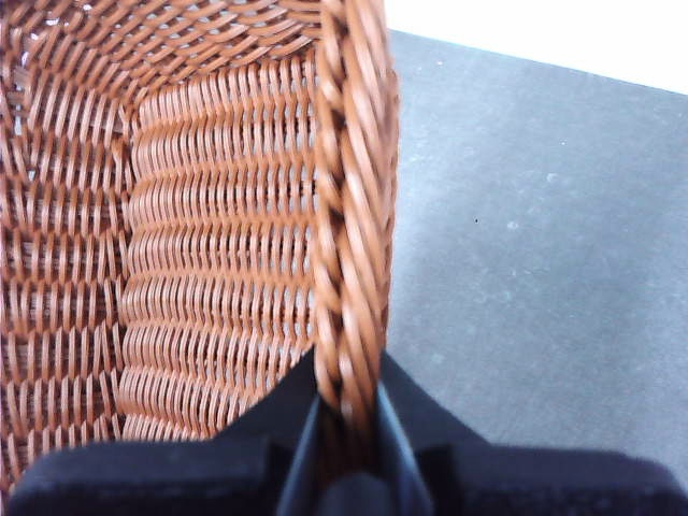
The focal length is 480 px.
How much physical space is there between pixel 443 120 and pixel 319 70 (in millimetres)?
571

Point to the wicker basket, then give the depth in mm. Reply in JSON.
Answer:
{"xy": [195, 247], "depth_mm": 229}

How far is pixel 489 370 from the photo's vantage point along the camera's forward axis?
1.549ft

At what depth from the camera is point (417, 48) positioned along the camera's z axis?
724mm

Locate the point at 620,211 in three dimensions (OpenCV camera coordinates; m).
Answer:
(0.298, -0.050, 0.541)

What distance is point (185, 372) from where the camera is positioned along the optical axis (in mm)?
225

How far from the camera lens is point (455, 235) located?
21.74 inches

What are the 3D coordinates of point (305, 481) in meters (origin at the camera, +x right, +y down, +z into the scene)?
(-0.009, 0.042, 0.091)

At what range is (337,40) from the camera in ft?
0.343

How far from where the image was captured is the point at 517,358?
0.474 m

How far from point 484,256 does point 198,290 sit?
0.377m

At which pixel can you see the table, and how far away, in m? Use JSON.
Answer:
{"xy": [538, 238], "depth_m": 0.537}

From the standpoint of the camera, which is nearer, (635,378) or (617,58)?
(635,378)

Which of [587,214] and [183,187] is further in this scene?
[587,214]

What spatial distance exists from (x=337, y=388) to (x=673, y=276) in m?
0.514

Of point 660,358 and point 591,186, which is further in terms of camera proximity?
point 591,186

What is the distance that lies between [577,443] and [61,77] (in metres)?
0.468

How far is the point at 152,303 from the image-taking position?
24.3cm

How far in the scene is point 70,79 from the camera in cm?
24.2
